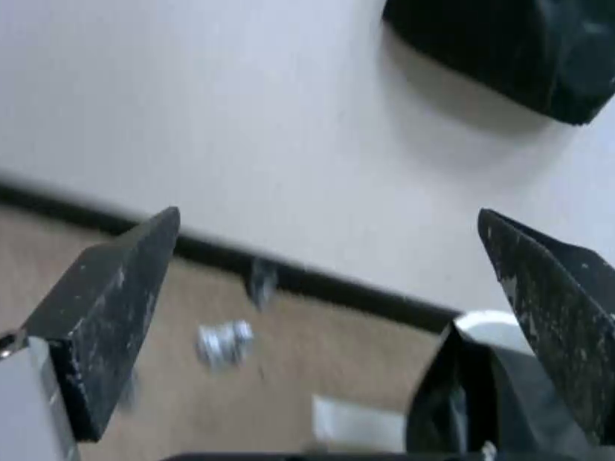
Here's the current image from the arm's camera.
In camera coordinates, the point at column 361, row 202 has a depth of 61.5 cm.
The range offset of the point at column 326, row 271 beyond the point at column 559, row 293 is 60.3 cm.
The 3D distance between the point at column 581, row 170 and the point at column 610, row 121 comes to 6.5 cm.
The real-world distance between the point at column 326, row 271 and the point at column 559, row 293 is approximately 60.5 cm.
From the lens, the point at column 157, row 149 is about 56.4 cm away.
